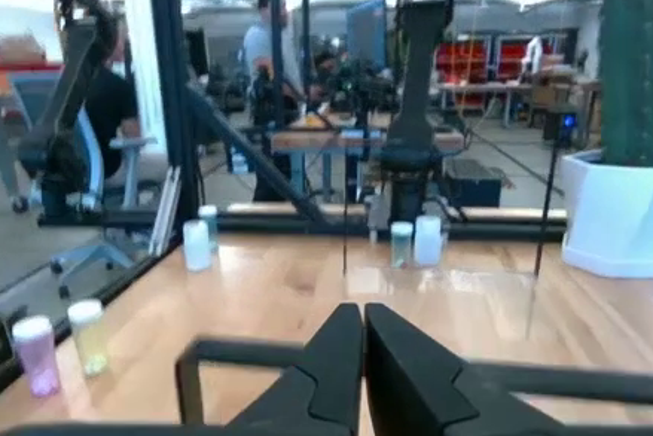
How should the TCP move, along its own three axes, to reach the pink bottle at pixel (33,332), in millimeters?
236 mm left / 142 mm down / 236 mm forward
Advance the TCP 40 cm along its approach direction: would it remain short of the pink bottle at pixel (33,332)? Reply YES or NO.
NO
